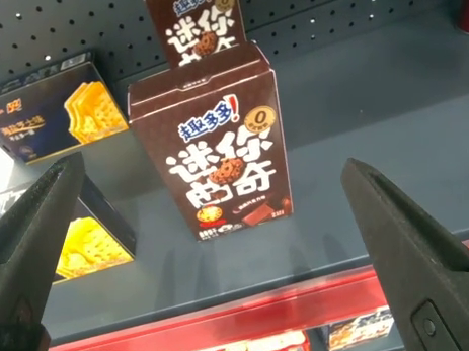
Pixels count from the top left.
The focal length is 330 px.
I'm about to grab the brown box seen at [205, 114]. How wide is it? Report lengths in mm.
Around 87 millimeters, I'd say.
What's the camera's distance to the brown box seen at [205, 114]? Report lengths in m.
About 0.202 meters.
